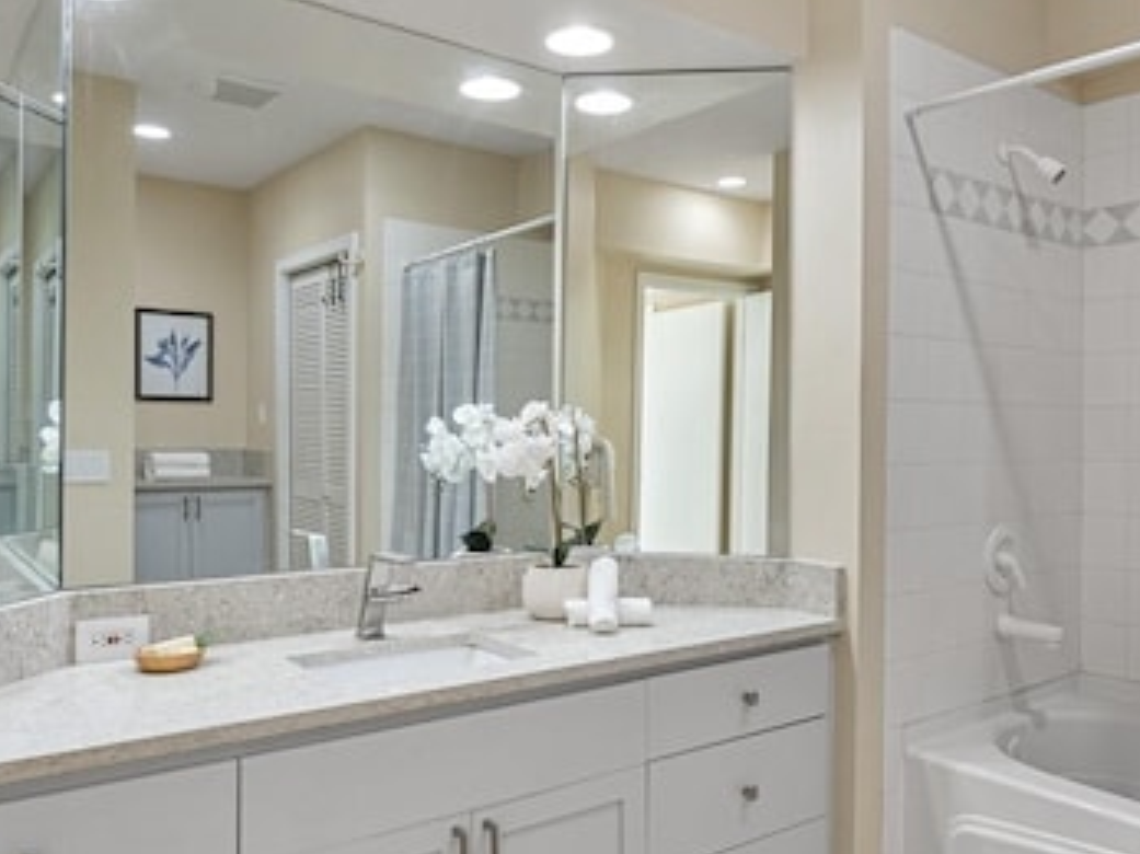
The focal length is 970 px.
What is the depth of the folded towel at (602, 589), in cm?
222.5
